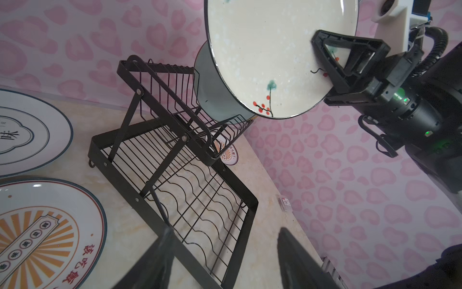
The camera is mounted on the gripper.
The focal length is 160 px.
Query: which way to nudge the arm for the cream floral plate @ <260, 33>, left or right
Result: right
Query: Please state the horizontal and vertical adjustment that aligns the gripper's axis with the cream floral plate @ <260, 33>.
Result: right by 4.4 centimeters; up by 11.1 centimeters
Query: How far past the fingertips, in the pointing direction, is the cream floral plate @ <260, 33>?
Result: 15.7 centimeters
